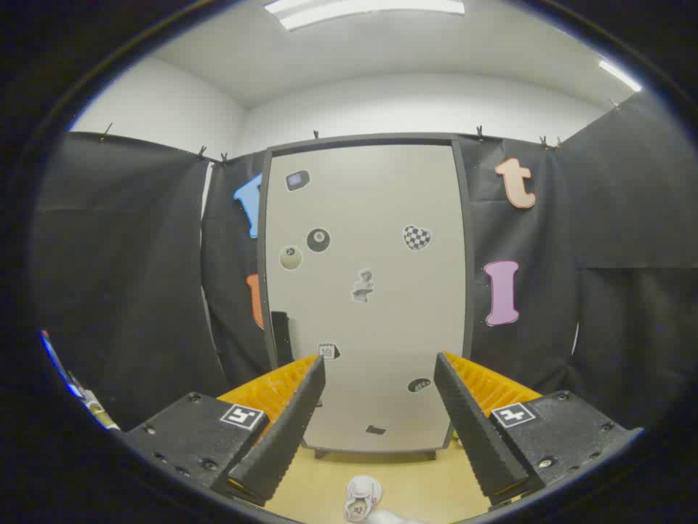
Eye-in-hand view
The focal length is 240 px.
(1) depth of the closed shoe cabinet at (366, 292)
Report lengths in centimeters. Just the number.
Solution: 39.2
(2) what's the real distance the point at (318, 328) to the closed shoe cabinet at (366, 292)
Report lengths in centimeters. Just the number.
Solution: 11.6
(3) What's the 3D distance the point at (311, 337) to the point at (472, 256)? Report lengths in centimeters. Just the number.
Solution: 32.4
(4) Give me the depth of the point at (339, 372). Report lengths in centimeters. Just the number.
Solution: 39.9
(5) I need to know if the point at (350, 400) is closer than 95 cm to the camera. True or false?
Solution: true
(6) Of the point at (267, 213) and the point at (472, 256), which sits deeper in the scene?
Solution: point at (267, 213)
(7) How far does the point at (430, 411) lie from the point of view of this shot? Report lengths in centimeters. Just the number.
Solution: 36.5
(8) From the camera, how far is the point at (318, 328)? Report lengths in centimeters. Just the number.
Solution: 40.7
